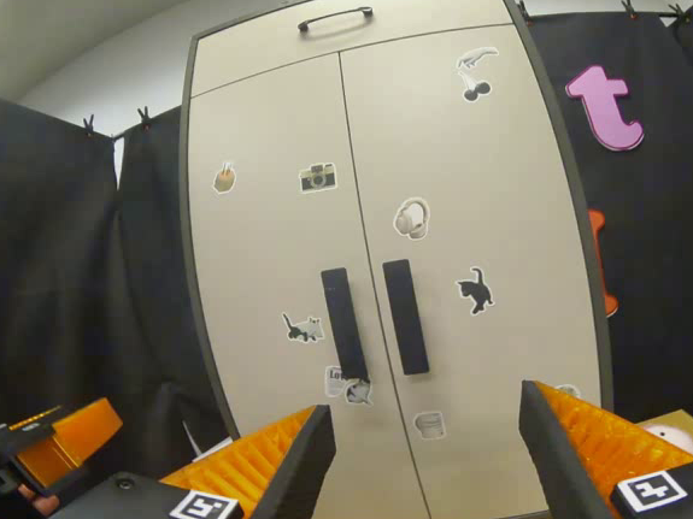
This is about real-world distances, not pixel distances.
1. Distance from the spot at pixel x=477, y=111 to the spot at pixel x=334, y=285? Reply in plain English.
Measured point to point, the spot at pixel x=334, y=285 and the spot at pixel x=477, y=111 are 11.8 inches apart.
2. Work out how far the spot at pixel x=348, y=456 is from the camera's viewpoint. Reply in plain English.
The distance from the camera to the spot at pixel x=348, y=456 is 18.9 inches.
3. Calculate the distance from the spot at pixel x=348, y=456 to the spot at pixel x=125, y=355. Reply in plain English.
The distance of the spot at pixel x=348, y=456 from the spot at pixel x=125, y=355 is about 34.9 inches.
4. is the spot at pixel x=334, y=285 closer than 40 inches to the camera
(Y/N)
Y
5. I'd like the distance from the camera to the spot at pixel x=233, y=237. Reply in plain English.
The scene depth at the spot at pixel x=233, y=237 is 20.4 inches.
